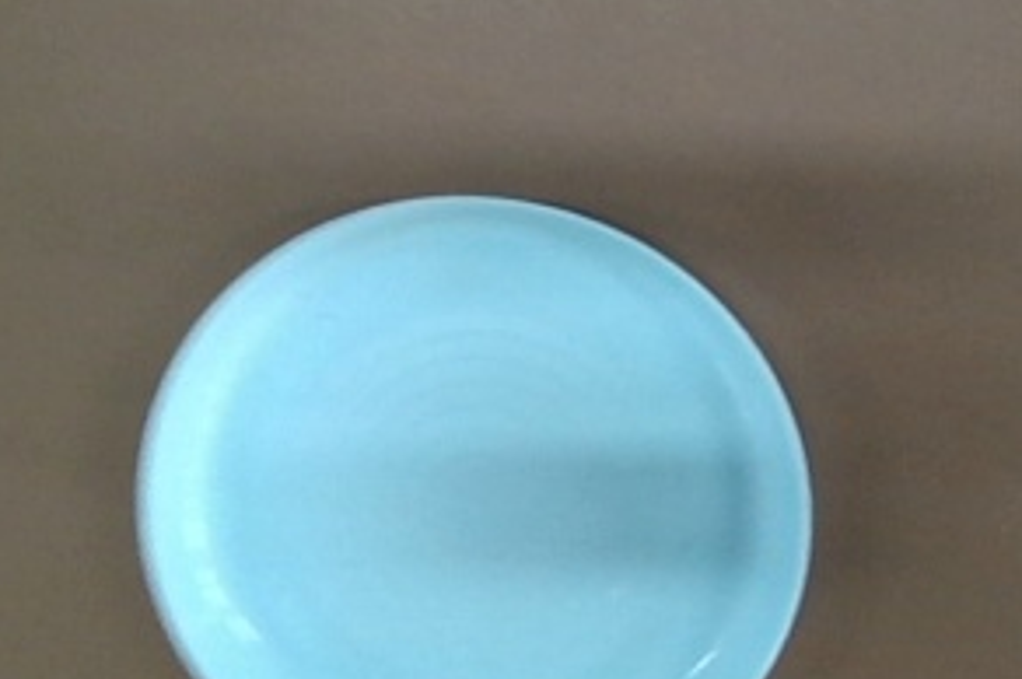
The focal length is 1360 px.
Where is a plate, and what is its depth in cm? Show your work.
Location: (477, 505)
Opposite edges: (141, 509), (810, 509)
Span in pixels = 810 − 141 = 669 px
Actual span ≈ 18.7 cm
Distance from the camera = focal length × actual span / span in pixels = 1360 × 18.7 / 669 = 38.0 cm
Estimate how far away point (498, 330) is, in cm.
37.5
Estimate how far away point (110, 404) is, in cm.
38.9
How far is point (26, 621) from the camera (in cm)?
40.5
